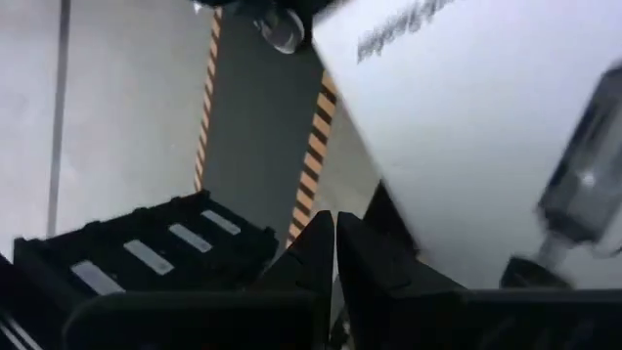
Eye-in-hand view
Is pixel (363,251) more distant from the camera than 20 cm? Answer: no
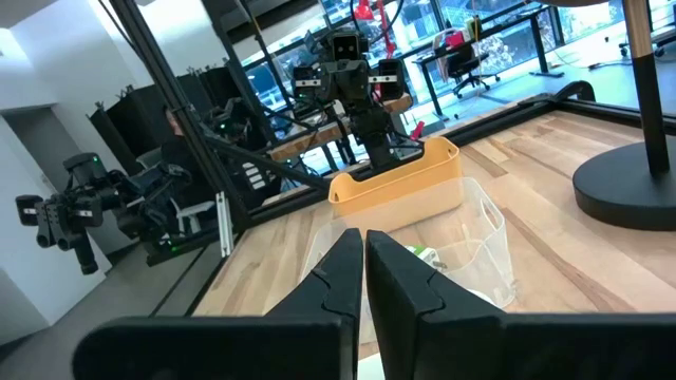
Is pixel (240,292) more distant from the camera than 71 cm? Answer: no
